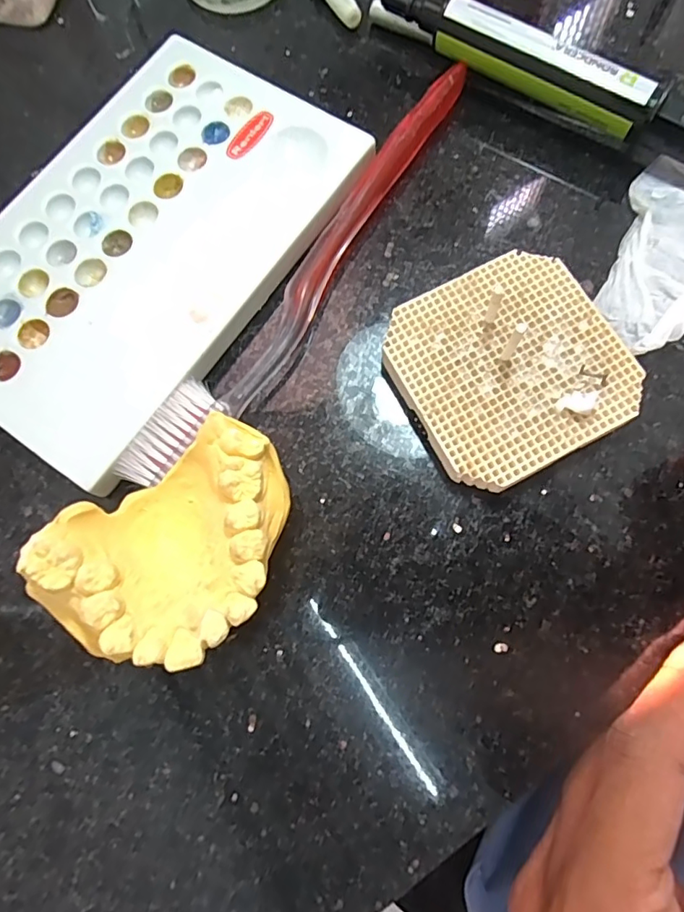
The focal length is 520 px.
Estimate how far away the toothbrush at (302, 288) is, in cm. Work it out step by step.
Edges: (466, 74), (123, 481)
Actual span across the line of sight ≈ 18.0 cm
Span in the image = √((466 - 123)² + (481 - 74)²) = 532 px
Depth = focal length × actual span / span in the image = 520 × 18.0 / 532 = 17.6 cm
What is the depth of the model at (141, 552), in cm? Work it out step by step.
Edges: (69, 634), (273, 445)
Actual span across the line of sight ≈ 7.5 cm
Span in the image = √((273 - 69)² + (634 - 445)²) = 278 px
Depth = focal length × actual span / span in the image = 520 × 7.5 / 278 = 14.0 cm
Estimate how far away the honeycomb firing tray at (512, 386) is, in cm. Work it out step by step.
Edges: (417, 419), (603, 316)
Actual span across the line of sight ≈ 6.7 cm
Span in the image = √((603 - 417)² + (419 - 316)²) = 213 px
Depth = focal length × actual span / span in the image = 520 × 6.7 / 213 = 16.4 cm
